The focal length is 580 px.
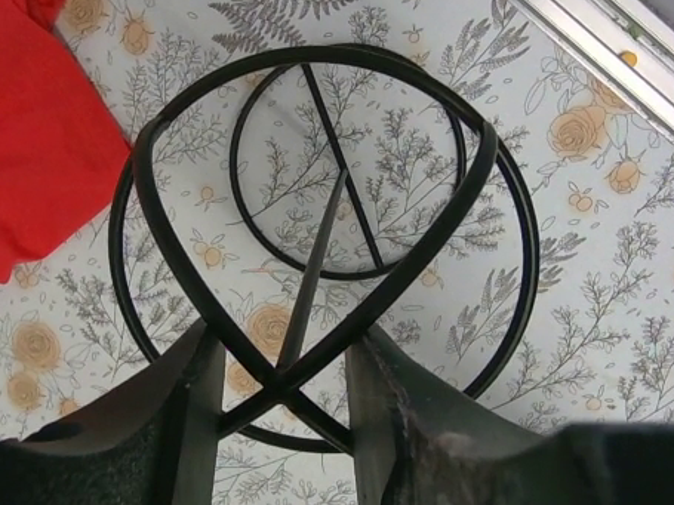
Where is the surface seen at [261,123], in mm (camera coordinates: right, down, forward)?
(-48, -81, 361)

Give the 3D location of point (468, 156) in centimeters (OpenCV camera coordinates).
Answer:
(7.8, -5.8, 35.4)

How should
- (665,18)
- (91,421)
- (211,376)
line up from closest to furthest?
(91,421)
(211,376)
(665,18)

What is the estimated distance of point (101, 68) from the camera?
361mm

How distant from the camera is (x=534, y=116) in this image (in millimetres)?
347

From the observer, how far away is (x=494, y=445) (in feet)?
0.227

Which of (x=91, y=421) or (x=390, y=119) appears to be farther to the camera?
(x=390, y=119)

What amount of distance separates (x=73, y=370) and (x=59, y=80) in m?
0.207

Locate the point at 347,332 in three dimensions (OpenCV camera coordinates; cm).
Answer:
(0.2, 1.8, 13.2)

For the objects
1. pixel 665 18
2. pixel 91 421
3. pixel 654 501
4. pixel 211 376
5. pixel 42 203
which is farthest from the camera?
pixel 42 203

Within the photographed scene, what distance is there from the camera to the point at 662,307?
36.6 cm

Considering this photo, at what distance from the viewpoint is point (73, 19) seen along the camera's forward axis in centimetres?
35.5

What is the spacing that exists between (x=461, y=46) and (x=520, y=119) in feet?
0.179

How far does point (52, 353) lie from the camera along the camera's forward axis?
0.412 metres

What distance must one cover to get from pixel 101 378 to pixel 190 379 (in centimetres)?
35.5

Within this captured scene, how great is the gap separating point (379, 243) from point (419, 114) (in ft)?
0.271

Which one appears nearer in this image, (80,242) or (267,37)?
(267,37)

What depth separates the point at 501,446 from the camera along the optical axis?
0.067 meters

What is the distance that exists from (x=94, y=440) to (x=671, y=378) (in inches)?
15.43

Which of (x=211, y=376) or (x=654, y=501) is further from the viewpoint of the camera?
(x=211, y=376)

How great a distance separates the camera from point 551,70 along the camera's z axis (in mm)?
340

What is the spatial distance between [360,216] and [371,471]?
27.0cm

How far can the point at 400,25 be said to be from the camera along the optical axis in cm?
34.1
